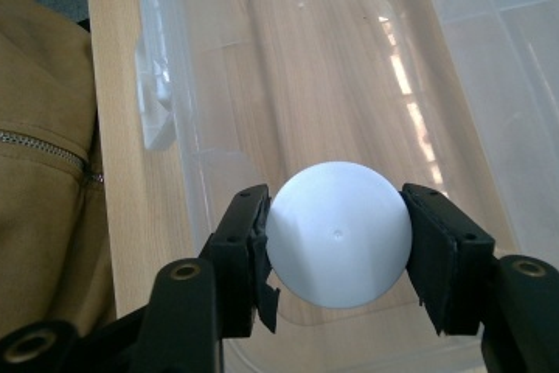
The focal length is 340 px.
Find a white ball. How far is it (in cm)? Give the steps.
Position in the image: (337, 223)
Opposite edges: (339, 162), (339, 306)
Apparent span = 306 - 162 = 144 px
Physical span ≈ 3.4 cm
Depth = focal length × physical span / apparent span = 340 × 3.4 / 144 = 8.0 cm
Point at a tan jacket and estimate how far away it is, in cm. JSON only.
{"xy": [45, 280], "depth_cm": 21.1}
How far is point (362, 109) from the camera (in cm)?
24.7
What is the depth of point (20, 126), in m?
0.20
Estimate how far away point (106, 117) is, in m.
0.25
